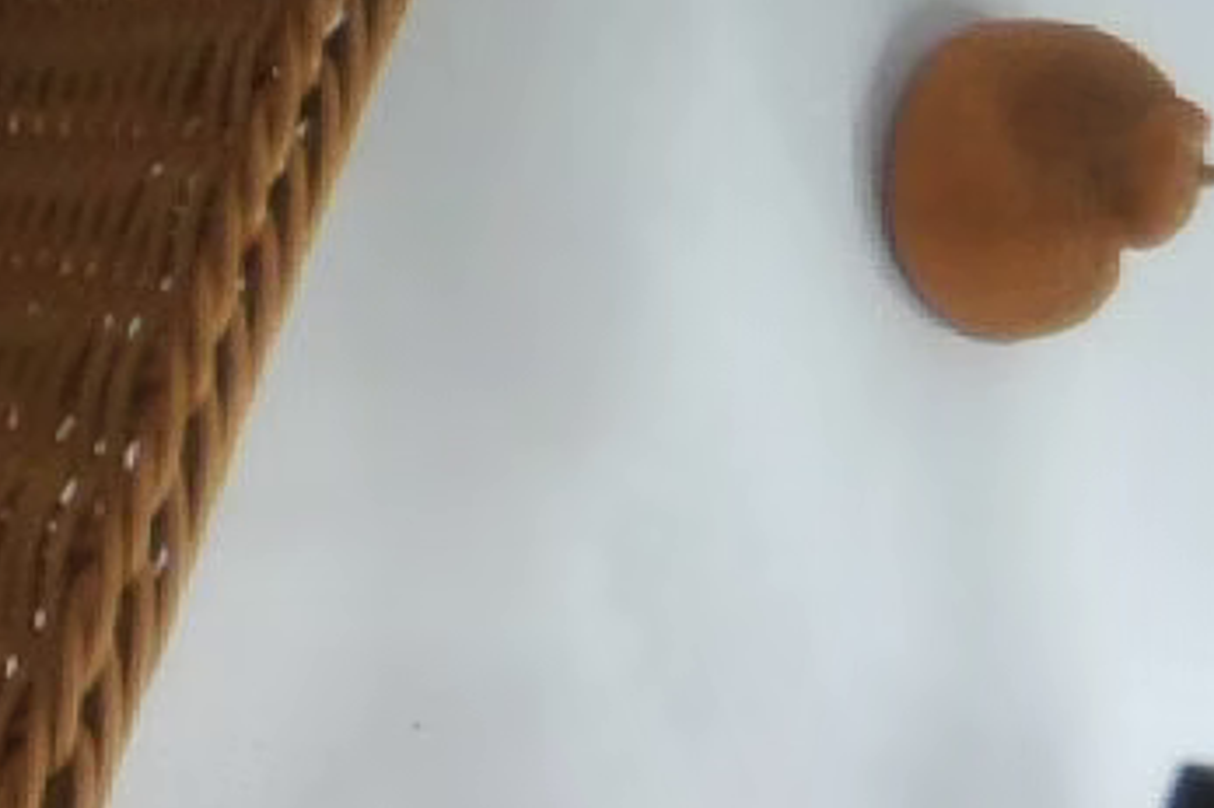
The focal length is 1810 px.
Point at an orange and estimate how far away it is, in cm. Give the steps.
Location: (1037, 180)
Endpoints: (908, 286), (1140, 53)
Span in the image = √((1140 − 908)² + (286 − 53)²) = 329 px
Physical span ≈ 8.4 cm
Distance = focal length × physical span / span in the image = 1810 × 8.4 / 329 = 46.2 cm
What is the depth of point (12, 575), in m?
0.233
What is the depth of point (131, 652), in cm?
22.8
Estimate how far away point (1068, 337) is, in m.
0.569
